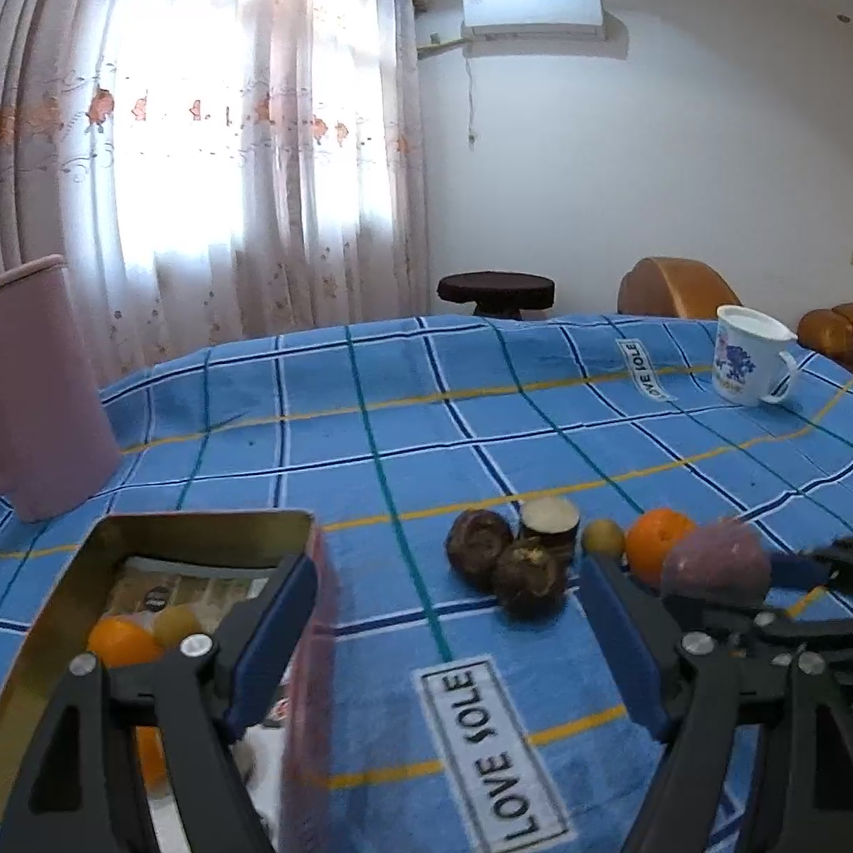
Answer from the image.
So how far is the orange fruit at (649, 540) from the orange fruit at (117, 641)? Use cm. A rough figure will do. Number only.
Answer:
27
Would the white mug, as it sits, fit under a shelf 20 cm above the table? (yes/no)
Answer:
Yes.
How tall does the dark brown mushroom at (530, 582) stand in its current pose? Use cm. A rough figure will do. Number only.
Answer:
3
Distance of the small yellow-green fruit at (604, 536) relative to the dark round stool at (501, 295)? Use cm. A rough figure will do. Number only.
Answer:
193
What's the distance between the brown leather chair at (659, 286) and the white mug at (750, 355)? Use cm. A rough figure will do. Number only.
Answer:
115
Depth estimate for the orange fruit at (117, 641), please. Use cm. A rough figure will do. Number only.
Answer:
14
